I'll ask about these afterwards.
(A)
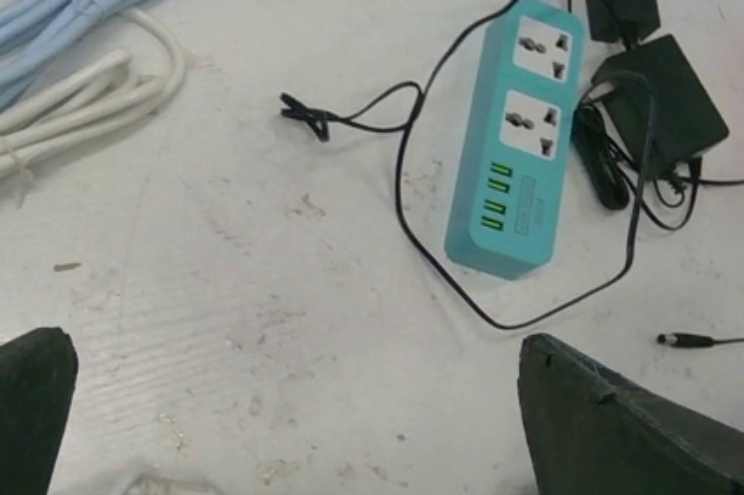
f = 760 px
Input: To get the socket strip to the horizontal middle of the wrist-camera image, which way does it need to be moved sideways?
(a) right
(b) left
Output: b
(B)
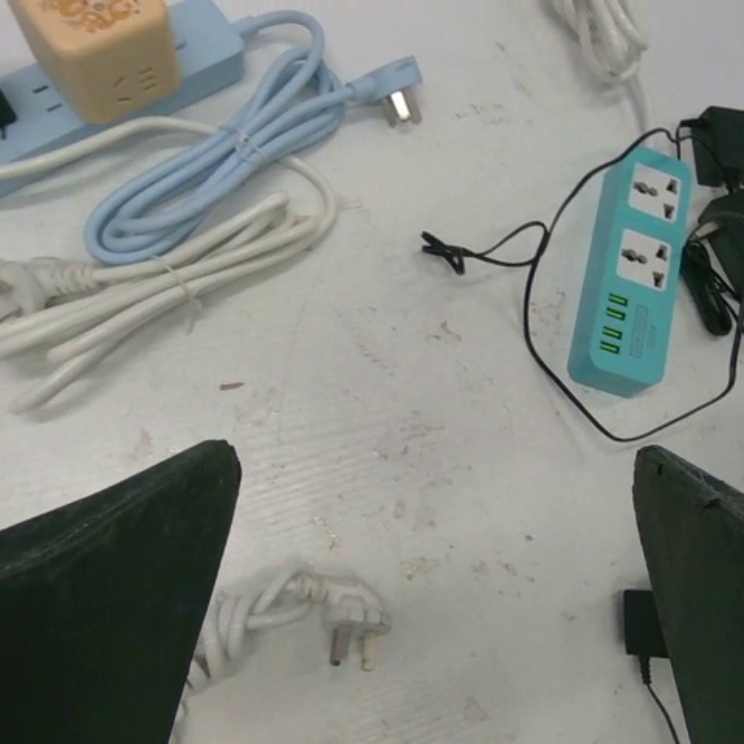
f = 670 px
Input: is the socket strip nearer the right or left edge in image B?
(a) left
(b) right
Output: b
